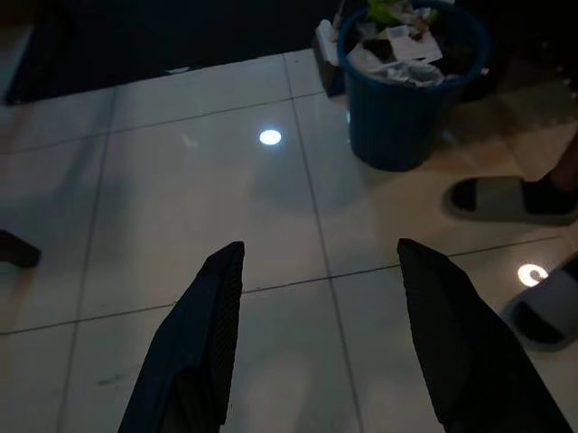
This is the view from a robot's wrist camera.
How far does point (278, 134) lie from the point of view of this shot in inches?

40.2

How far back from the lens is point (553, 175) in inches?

28.8

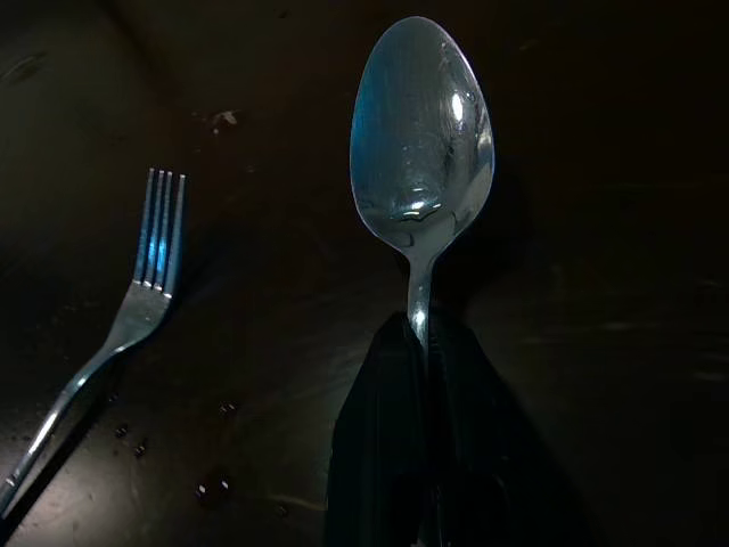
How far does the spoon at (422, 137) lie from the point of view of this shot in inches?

4.8

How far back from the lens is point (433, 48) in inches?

4.7

